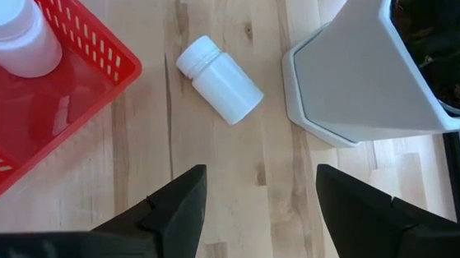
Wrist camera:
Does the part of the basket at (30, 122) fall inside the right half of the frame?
no
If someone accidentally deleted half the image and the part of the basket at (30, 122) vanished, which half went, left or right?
left
